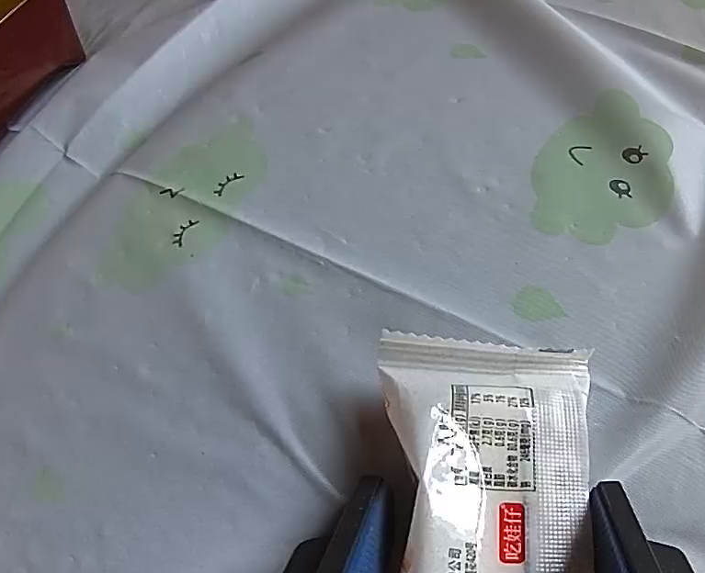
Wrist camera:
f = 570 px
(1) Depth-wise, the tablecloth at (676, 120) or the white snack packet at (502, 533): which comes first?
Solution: white snack packet
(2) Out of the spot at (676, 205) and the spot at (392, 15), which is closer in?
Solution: spot at (676, 205)
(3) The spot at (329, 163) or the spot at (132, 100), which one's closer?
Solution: spot at (329, 163)
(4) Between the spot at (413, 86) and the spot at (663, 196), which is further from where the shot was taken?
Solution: spot at (413, 86)
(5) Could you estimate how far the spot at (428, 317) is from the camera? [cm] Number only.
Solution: 14.2
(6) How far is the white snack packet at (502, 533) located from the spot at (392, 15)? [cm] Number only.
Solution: 21.0
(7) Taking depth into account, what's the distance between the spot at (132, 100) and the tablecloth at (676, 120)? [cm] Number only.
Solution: 21.4
